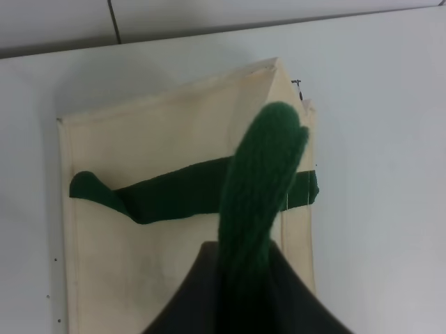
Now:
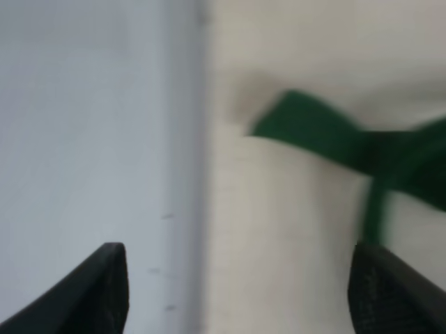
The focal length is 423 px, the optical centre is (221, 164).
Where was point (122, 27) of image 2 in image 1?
[24, 153]
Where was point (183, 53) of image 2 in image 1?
[59, 161]
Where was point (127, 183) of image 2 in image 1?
[30, 237]
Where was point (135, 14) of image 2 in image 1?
[31, 146]
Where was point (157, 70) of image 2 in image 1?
[45, 172]
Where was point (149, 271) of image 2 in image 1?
[47, 290]
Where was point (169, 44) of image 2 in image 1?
[51, 158]
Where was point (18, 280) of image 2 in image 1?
out of view
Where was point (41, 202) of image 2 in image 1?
out of view
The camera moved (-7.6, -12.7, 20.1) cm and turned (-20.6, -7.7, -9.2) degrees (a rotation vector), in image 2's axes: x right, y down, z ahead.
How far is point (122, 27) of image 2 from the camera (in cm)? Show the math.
Match in image 1: (24, 153)
Lens distortion: small
Without the rotation = (24, 153) rotated by (20.6, 7.7, 9.2) degrees = (93, -32)
Shift in y = -32 − 27 = -59 px
Pixels from centre = -32 − 164 = -196 px
Depth = (focal length × move down − pixels from centre × move ahead) / shift = (423 × (-12.7) − (-196) × 20.1) / (-59) = (-5372.1 − (-3939.6)) / (-59) = -1432.5 / (-59) = 24.3 cm
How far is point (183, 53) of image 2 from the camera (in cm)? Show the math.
Match in image 1: (59, 161)
Lens distortion: small
Without the rotation = (59, 161) rotated by (20.6, 7.7, 9.2) degrees = (127, -18)
Shift in y = -18 − 53 = -71 px
Pixels from centre = -18 − 164 = -182 px
Depth = (focal length × move down − pixels from centre × move ahead) / shift = (423 × (-12.7) − (-182) × 20.1) / (-71) = (-5372.1 − (-3658.2)) / (-71) = -1713.9 / (-71) = 24.1 cm
